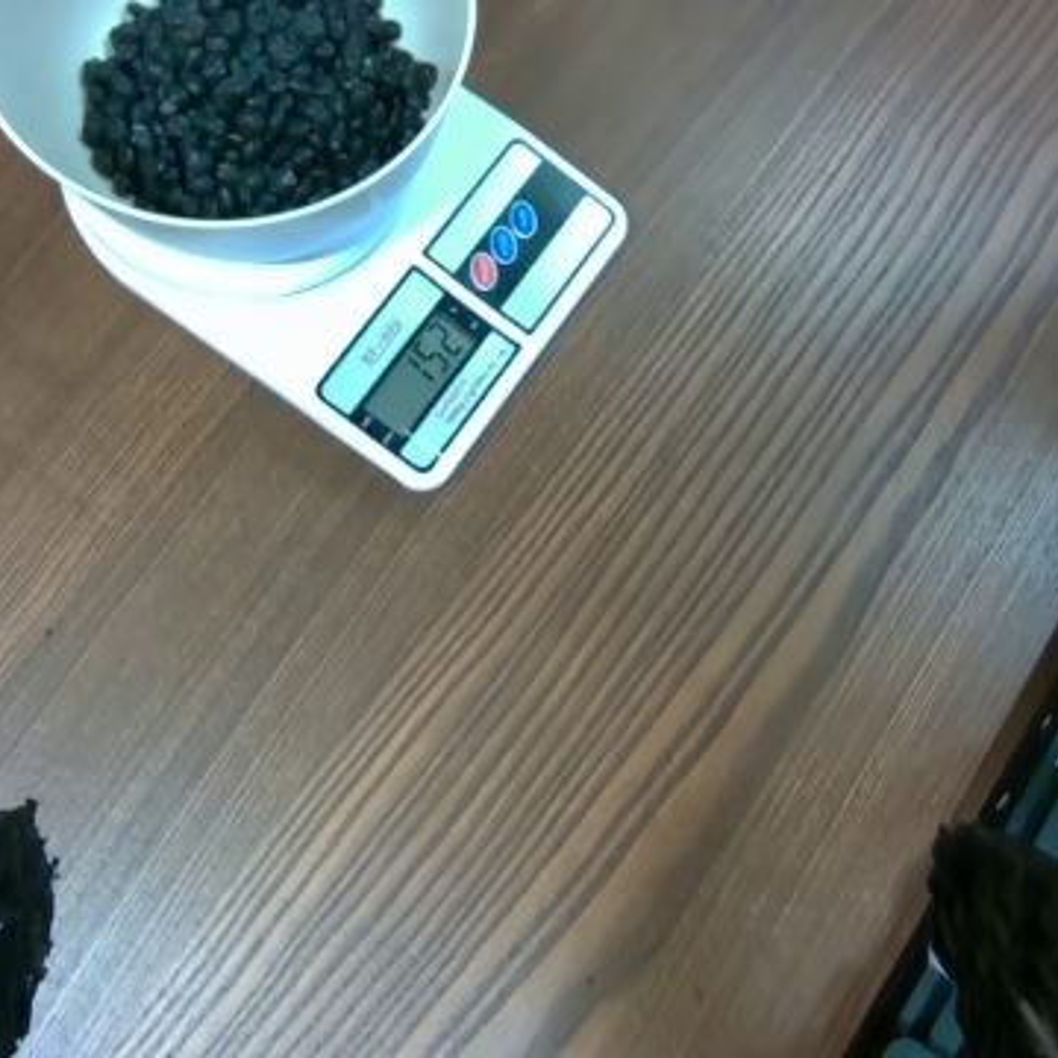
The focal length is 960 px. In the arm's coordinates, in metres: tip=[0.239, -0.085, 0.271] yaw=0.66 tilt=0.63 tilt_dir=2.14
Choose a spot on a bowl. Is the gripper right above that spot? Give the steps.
Bowl: pixel (13, 54)
Where the gripper would land: (465, 737)
Gap right in the image ≈ -0.158 m
Gap up in the image ≈ 0.229 m
Image right, in the arm's axes = (cos(yaw), sin(yaw)) = (cos(0.66), sin(0.66)) = (0.790, 0.613)
Image up, in the arm's axes = (-sin(yaw), cos(yaw)) = (-0.613, 0.790)
Move = gap right × image right + gap up × image up = -0.158 × (0.790, 0.613) + 0.229 × (-0.613, 0.790) = (-0.265, 0.084) m
Target = tip + move = (0.239, -0.085) + (-0.265, 0.084) = (-0.026, -0.001) m
Distance to move = √((-0.265)² + 0.084²) = 0.278 m
Lined up (within 0.02 m)? 0.278 ≥ 0.02, so no
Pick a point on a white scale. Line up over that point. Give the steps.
White scale: pixel (398, 351)
Where the gripper would land: (465, 737)
Gap right in the image ≈ -0.030 m
Gap up in the image ≈ 0.151 m
Image right, in the arm's axes = (cos(yaw), sin(yaw)) = (cos(0.66), sin(0.66)) = (0.790, 0.613)
Image up, in the arm's axes = (-sin(yaw), cos(yaw)) = (-0.613, 0.790)
Move = gap right × image right + gap up × image up = -0.030 × (0.790, 0.613) + 0.151 × (-0.613, 0.790) = (-0.116, 0.101) m
Target = tip + move = (0.239, -0.085) + (-0.116, 0.101) = (0.123, 0.016) m
Distance to move = √((-0.116)² + 0.101²) = 0.154 m
Lined up to begin with (within 0.02 m)? 0.154 ≥ 0.02, so no
